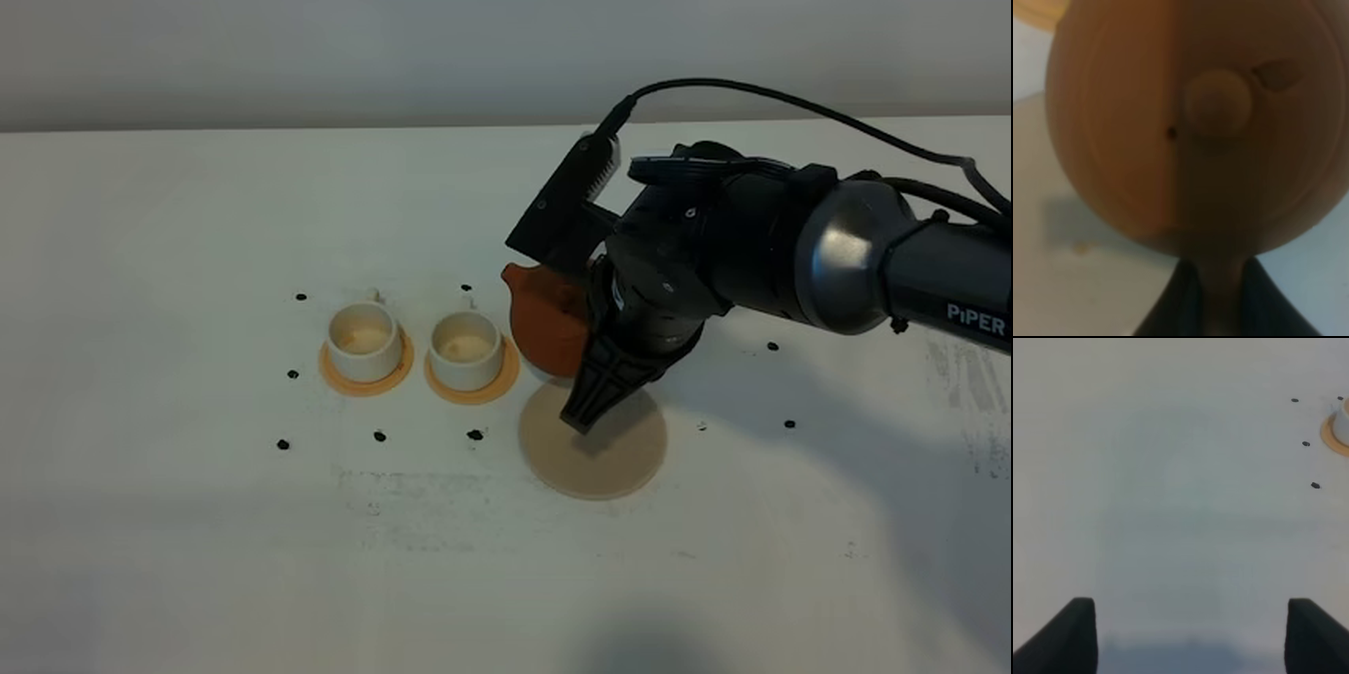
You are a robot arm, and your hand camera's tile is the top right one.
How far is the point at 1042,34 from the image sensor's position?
0.574 ft

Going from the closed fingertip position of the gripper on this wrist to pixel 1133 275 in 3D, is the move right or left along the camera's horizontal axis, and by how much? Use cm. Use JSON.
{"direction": "left", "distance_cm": 3.0}

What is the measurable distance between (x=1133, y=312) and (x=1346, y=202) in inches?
4.83

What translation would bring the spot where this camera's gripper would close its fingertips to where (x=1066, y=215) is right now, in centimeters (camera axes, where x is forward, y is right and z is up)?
(6.3, -5.6, 1.0)

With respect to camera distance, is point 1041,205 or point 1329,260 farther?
point 1329,260

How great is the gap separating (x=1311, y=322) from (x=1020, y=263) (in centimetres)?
15.0

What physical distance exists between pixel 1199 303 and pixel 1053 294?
0.10 metres

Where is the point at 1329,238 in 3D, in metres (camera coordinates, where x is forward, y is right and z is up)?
(0.223, 0.078, -0.037)

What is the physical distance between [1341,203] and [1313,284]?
1.79 inches

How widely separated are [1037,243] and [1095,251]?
0.078 feet

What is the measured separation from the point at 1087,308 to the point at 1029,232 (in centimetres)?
4.2

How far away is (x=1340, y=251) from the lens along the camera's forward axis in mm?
226

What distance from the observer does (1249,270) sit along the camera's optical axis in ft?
0.34

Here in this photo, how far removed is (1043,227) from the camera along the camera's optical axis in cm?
18.2

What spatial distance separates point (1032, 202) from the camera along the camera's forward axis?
7.05 inches

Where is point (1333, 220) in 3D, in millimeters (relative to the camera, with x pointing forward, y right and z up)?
(223, 80, -28)

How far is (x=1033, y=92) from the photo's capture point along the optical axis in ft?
0.57

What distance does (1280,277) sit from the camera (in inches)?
8.59

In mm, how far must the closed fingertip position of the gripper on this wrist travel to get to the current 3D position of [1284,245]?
107

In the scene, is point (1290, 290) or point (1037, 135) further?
point (1290, 290)

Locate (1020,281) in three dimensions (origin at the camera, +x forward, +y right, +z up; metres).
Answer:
(0.182, -0.066, -0.047)

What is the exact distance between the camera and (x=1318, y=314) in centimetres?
22.7

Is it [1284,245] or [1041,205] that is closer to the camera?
[1041,205]

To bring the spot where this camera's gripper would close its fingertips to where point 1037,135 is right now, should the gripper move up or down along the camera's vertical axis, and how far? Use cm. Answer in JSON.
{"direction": "up", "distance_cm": 4.3}

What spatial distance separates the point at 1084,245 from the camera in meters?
0.19
